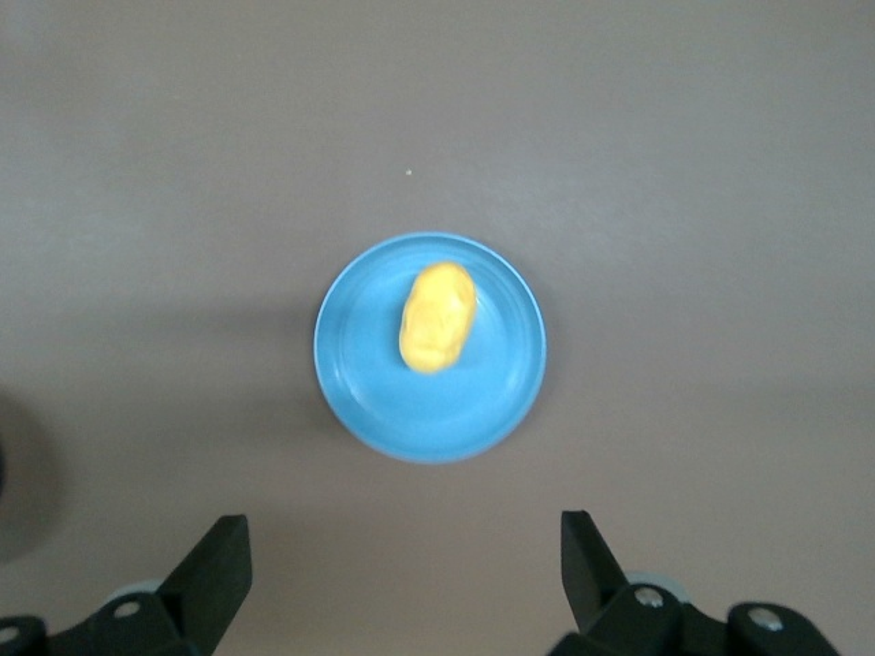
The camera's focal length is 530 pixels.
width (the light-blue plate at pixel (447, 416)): 7.7 in
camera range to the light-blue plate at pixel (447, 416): 18.4 in
